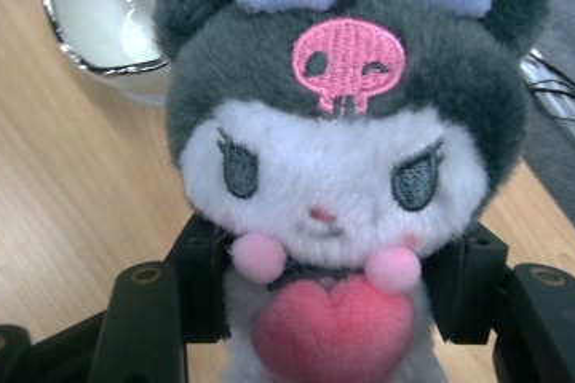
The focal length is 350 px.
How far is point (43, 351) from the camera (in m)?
0.059
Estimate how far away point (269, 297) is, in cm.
7.6
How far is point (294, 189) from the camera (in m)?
0.068
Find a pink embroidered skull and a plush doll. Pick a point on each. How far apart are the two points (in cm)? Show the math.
Pink embroidered skull: pixel (347, 51), depth ≈ 6.2 cm
Plush doll: pixel (345, 107), depth ≈ 6.4 cm
Difference across the image ≈ 1.0 cm
Depth difference = 6.4 - 6.2 = 0.2 cm
Distance = sqrt(difference across the image^2 + depth difference^2) = sqrt(1.0^2 + 0.2^2) = 1.0 cm
